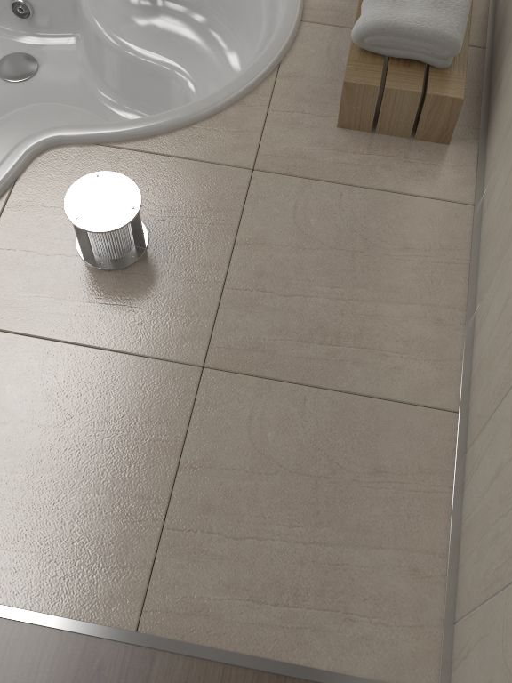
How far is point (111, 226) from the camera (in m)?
1.522
